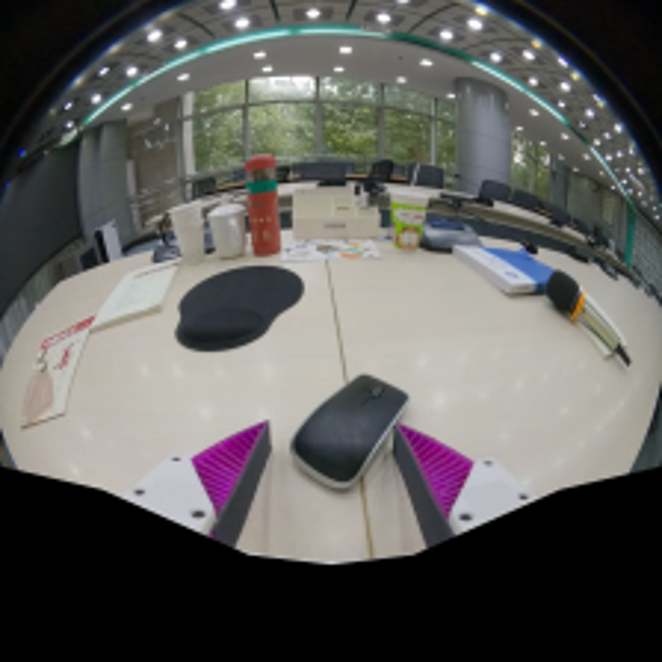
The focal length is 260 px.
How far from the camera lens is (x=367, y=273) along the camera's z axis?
0.457m

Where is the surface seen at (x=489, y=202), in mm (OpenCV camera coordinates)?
(1232, -997, 1552)

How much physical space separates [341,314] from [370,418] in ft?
0.600

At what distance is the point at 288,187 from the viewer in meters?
1.821

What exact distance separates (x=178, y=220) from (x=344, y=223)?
1.286 feet

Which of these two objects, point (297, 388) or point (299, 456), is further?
point (297, 388)

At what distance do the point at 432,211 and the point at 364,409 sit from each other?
1809 mm

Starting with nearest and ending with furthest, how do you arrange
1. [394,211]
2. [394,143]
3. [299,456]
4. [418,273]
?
[299,456] → [418,273] → [394,211] → [394,143]

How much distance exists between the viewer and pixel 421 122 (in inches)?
155.49

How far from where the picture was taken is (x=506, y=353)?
0.915ft

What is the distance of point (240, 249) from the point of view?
20.84 inches

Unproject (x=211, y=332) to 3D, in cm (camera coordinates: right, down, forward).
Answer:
(-14.8, 0.3, 29.5)

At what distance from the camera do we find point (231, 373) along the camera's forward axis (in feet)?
0.856

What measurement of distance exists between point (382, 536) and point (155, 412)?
0.238 metres

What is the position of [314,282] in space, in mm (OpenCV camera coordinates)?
(-28, -81, 431)

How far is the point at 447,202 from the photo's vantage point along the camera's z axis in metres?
1.540

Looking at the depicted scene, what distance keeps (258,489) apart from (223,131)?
18.845 ft

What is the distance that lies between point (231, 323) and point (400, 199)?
0.409 metres

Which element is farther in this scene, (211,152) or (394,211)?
(211,152)

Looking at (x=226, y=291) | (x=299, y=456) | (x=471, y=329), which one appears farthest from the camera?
(x=226, y=291)

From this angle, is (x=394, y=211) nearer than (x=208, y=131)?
Yes

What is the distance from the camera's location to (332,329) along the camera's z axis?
32.3 cm

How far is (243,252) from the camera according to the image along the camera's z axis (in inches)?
21.36
